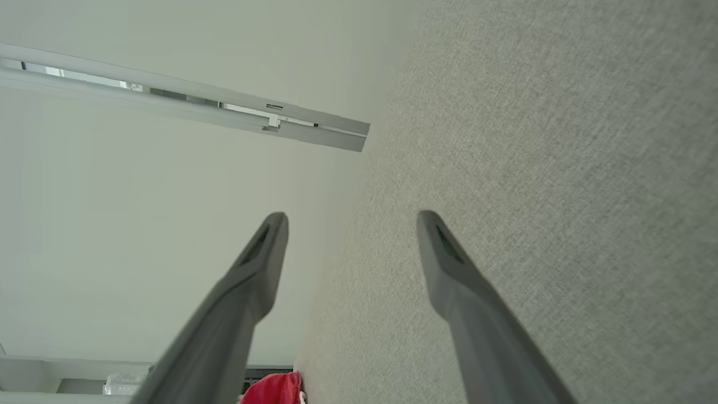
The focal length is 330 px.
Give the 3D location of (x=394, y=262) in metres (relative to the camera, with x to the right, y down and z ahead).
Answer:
(0.030, 0.052, 0.284)

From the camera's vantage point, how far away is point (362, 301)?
1.109 feet

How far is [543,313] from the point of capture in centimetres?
15.3

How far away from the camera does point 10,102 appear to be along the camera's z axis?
23.14 inches

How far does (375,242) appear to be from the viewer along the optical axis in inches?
12.97

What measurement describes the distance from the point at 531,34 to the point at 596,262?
124 mm

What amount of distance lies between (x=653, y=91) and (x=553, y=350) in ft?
0.367

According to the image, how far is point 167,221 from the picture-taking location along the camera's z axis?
0.810 m

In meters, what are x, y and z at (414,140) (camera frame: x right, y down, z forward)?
(0.048, -0.053, 0.285)

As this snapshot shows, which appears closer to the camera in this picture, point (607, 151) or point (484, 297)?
point (484, 297)

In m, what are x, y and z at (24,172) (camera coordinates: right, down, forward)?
(-0.760, -0.067, 0.669)

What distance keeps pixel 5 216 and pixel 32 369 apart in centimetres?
70.1

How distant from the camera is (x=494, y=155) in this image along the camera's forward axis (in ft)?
0.630

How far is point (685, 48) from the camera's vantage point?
11.2 cm

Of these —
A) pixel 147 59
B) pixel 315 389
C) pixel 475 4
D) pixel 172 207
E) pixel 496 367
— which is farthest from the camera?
pixel 172 207

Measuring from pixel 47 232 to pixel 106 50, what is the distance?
51.2 cm

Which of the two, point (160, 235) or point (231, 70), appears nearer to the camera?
point (231, 70)

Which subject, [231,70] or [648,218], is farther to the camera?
[231,70]

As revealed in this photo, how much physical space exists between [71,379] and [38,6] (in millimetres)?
1256

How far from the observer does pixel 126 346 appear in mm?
1029

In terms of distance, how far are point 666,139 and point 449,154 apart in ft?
0.412

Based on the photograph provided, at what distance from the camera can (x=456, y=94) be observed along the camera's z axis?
9.26 inches

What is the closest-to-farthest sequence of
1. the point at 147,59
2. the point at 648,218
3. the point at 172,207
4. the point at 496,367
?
the point at 496,367 → the point at 648,218 → the point at 147,59 → the point at 172,207
